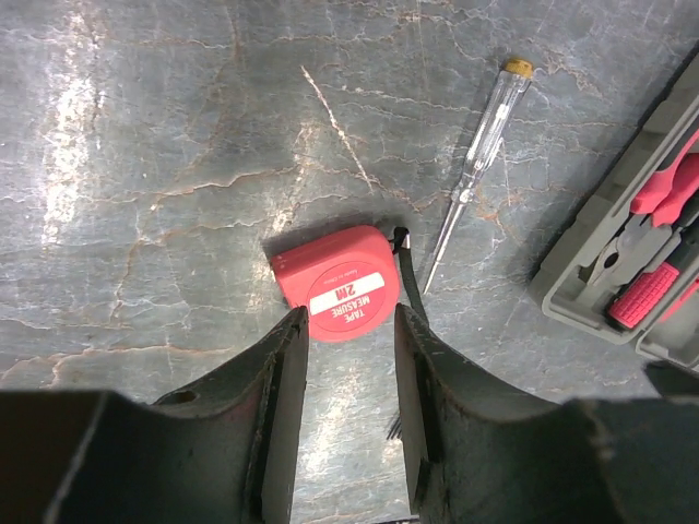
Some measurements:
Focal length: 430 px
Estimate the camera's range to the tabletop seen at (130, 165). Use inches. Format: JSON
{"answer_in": 6.8}
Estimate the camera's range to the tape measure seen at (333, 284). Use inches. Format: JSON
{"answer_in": 8.3}
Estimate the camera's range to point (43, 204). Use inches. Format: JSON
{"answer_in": 6.7}
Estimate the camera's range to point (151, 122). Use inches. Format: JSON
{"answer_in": 6.6}
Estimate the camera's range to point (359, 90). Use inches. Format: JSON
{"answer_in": 7.5}
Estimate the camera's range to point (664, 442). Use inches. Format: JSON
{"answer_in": 1.2}
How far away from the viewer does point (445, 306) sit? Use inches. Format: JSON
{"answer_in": 10.9}
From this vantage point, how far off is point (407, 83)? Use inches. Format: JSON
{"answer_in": 7.7}
